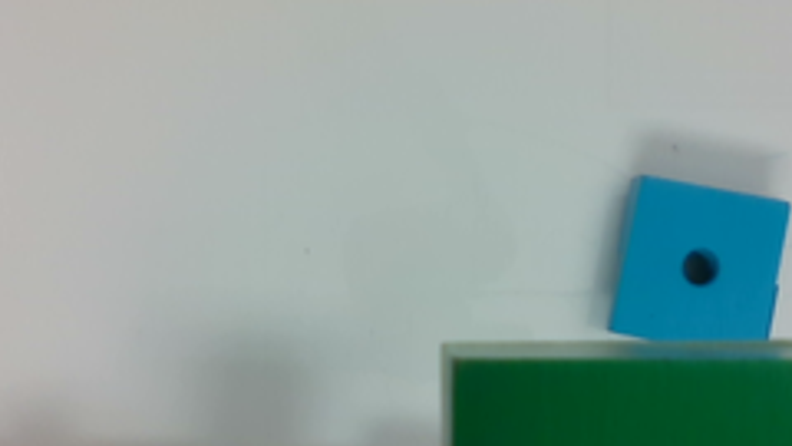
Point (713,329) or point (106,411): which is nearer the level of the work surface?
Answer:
point (106,411)
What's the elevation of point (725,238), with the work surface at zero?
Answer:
about 1 inch
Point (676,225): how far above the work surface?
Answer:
about 1 inch
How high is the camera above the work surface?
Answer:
about 18 inches
